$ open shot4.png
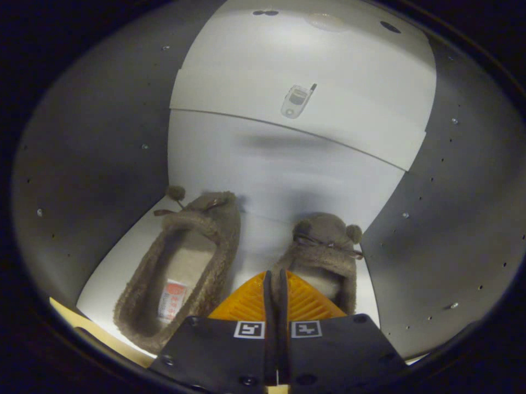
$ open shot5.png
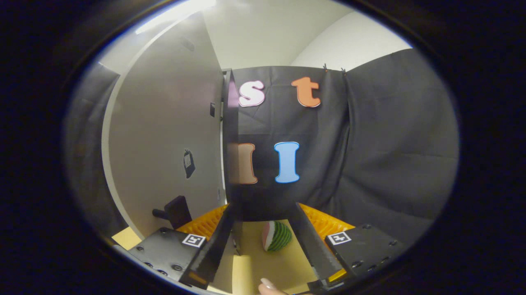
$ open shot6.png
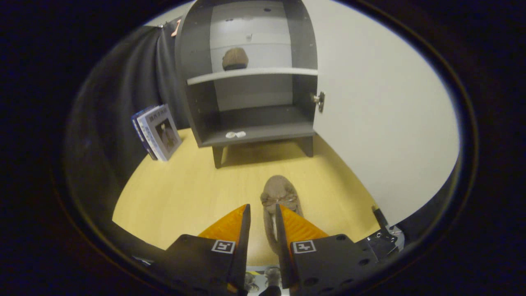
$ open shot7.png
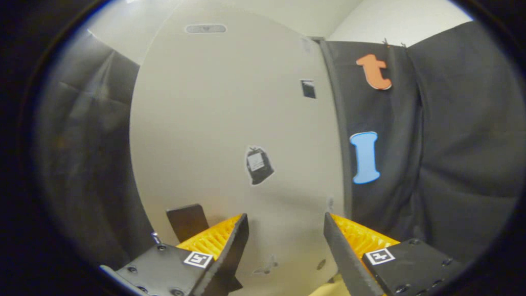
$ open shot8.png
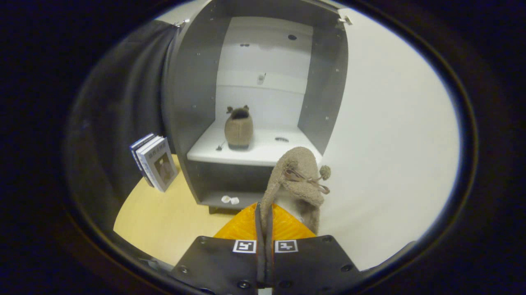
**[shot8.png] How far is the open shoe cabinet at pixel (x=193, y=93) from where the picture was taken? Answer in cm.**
25.5 centimetres.

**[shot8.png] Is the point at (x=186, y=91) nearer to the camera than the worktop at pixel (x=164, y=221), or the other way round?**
The point at (x=186, y=91).

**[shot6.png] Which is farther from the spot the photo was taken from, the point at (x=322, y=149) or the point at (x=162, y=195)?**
The point at (x=322, y=149).

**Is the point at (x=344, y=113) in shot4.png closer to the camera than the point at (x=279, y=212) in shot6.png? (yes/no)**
No.

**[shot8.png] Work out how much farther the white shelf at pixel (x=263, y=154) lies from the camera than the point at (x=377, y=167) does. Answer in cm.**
16.5 centimetres.

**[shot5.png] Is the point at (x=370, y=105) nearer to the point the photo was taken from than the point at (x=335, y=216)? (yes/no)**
Yes.

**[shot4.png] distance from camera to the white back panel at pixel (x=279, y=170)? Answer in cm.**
23.0 centimetres.

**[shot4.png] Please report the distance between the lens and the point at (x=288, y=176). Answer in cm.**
23.2 centimetres.

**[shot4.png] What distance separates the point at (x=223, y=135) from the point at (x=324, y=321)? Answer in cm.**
23.6 centimetres.

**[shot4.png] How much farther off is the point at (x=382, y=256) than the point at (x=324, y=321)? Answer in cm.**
12.8 centimetres.

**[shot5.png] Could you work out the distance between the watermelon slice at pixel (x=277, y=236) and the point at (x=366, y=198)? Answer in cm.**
51.0 centimetres.

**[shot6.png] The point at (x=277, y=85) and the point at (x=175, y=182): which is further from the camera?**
The point at (x=277, y=85).

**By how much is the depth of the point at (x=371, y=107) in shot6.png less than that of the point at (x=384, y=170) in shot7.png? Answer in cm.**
47.8 centimetres.

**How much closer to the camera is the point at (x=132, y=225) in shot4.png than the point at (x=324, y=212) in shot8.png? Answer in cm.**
7.1 centimetres.

